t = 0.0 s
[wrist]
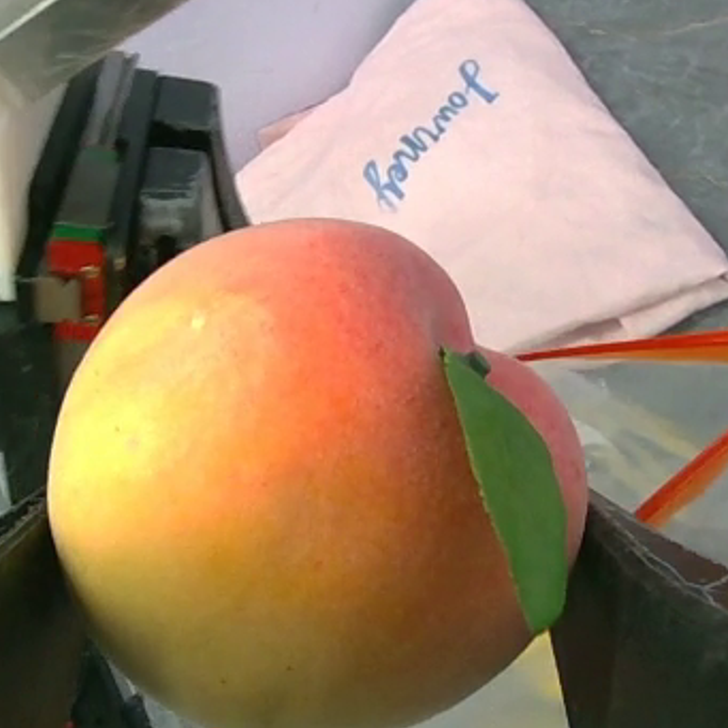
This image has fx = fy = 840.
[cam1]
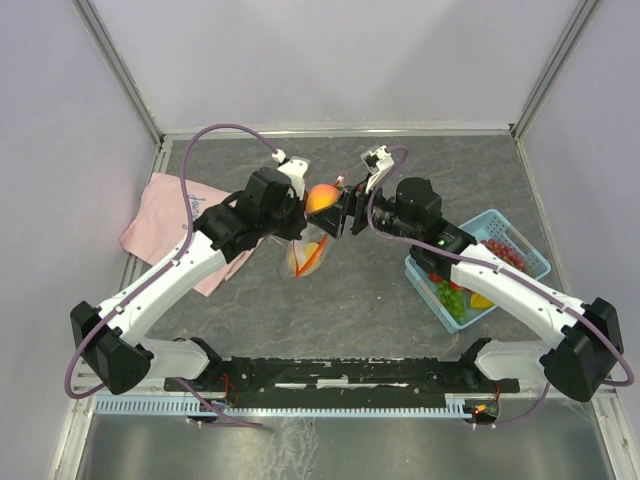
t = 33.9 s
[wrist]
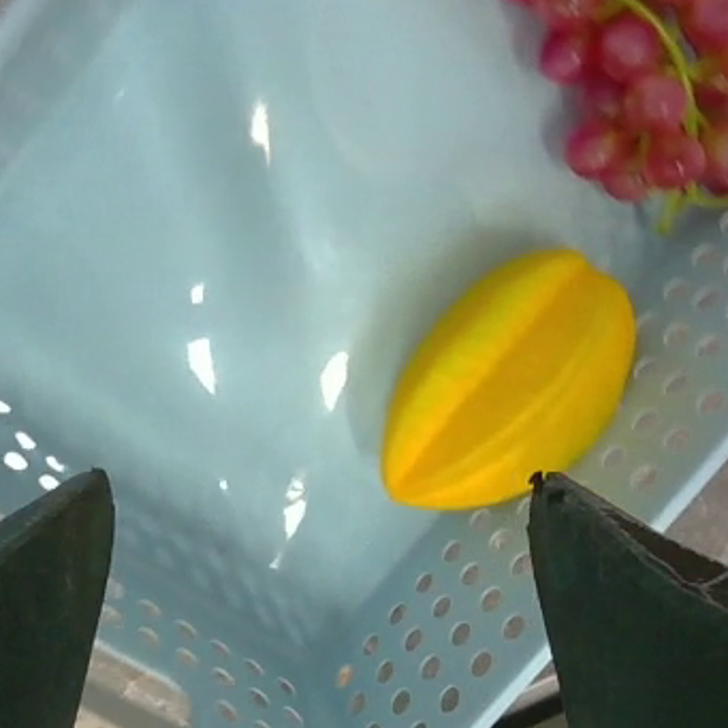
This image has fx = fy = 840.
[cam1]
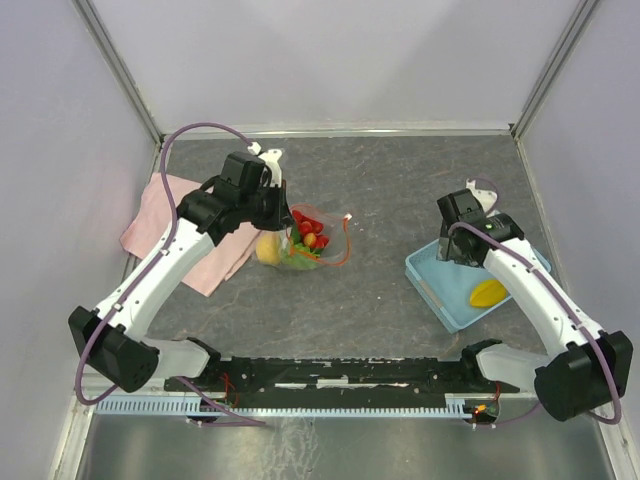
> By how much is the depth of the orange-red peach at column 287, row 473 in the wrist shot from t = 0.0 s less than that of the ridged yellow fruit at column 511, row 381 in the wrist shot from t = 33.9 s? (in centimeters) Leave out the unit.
16
